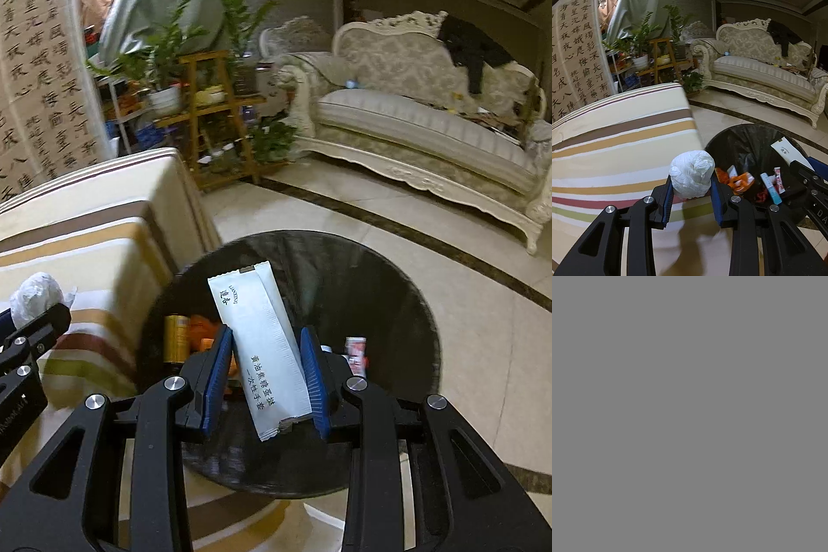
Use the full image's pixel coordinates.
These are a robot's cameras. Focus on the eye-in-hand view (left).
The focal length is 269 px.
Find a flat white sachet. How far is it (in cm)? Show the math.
Pixel: (262, 343)
Edges: (238, 359), (296, 340)
Span in pixels = sqrt((296 - 238)^2 + (359 - 340)^2) = 61 px
True span: about 2.7 cm
Distance = focal length * true span / span in pixels = 269 * 2.7 / 61 = 11.9 cm
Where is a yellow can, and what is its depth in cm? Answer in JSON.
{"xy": [175, 343], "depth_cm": 23.9}
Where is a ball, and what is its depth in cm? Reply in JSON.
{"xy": [37, 295], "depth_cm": 10.8}
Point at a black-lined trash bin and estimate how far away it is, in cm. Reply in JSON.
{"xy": [375, 282], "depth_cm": 27.5}
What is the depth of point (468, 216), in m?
1.173
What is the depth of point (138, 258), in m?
0.222
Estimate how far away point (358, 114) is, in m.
1.163
